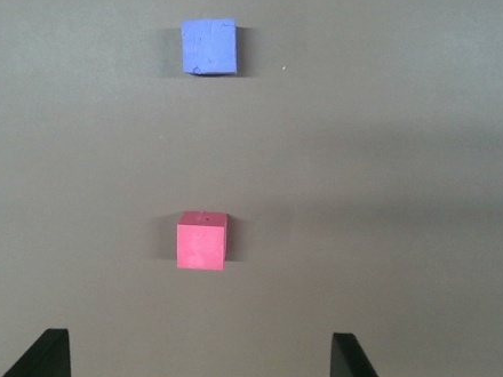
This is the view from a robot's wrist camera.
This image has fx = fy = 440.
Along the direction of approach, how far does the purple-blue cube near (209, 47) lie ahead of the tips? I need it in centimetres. 35.8
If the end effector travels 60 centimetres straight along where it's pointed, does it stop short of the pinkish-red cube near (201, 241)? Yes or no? no
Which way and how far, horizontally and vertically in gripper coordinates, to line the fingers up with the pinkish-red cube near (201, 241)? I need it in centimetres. 2.5 left, then 3.7 down
